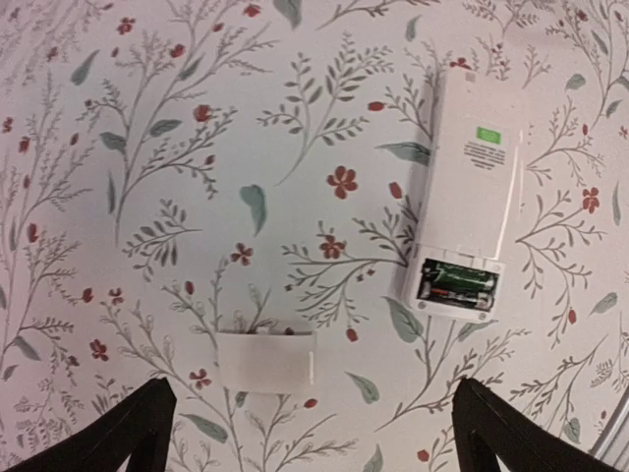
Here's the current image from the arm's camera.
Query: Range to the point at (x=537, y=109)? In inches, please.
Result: It's roughly 6.8 in from the lens.
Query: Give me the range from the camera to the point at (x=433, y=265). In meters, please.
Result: 0.163 m or so.
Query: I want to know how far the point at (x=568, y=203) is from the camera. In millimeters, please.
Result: It's roughly 170 mm from the lens.
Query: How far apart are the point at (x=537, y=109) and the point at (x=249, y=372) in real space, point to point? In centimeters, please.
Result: About 23.9 cm, straight-line.
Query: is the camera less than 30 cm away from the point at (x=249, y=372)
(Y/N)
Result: Y
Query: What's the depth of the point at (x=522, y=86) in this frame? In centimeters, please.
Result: I'd estimate 17.3 cm.
